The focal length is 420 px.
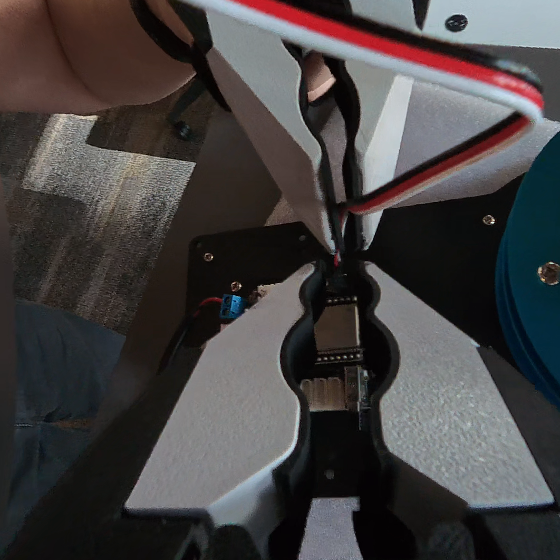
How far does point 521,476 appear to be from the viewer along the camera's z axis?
61mm

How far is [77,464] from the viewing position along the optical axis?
0.246ft

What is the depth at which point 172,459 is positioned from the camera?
73mm

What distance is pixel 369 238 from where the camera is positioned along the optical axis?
12.1 centimetres

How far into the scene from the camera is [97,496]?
0.07m

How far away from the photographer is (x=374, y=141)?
11.6 cm

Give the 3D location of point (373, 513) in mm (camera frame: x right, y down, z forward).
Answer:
(39, 97, 166)

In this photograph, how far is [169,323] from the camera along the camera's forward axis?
239 millimetres

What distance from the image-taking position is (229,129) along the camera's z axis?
0.27m

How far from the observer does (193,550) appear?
0.06 metres

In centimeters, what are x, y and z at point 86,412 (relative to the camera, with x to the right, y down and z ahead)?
(-30.3, 21.8, 74.0)

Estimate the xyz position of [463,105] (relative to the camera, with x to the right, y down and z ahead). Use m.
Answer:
(0.098, -0.092, 0.216)
